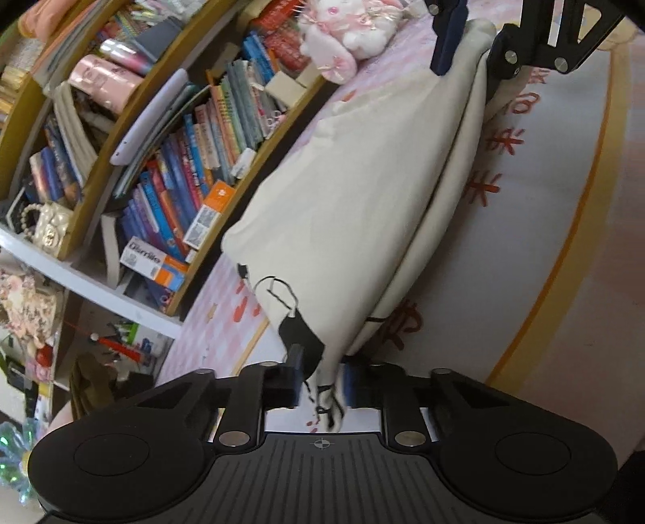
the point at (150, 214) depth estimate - 0.567 m
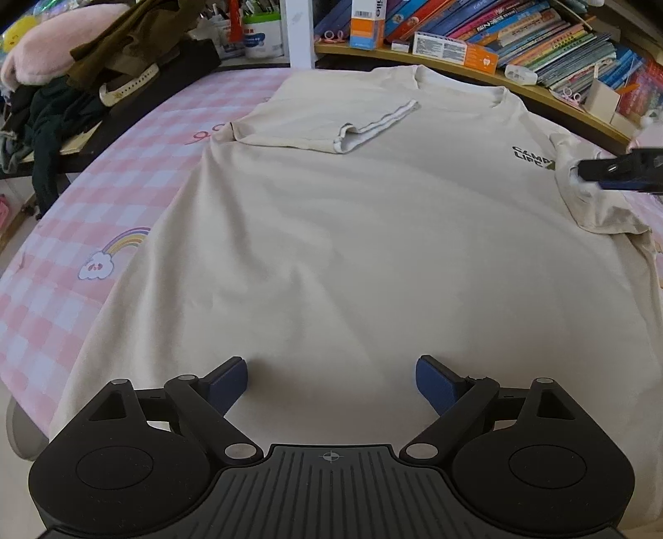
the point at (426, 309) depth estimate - 0.178 m
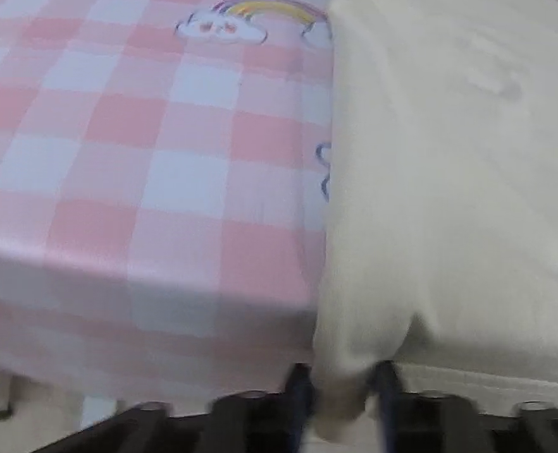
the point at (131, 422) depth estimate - 0.086 m
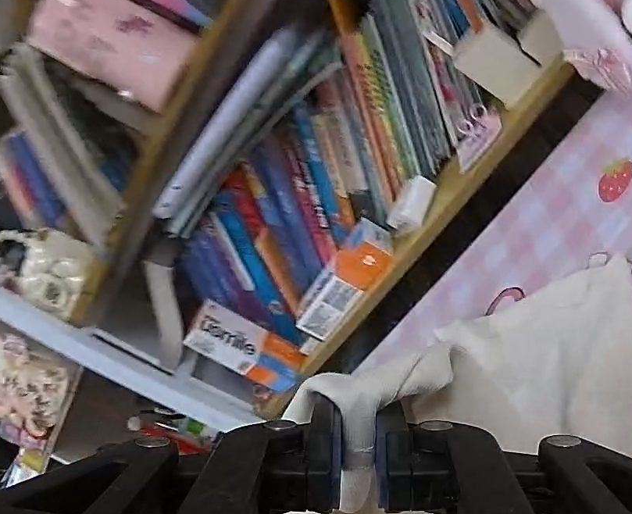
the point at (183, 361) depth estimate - 0.789 m
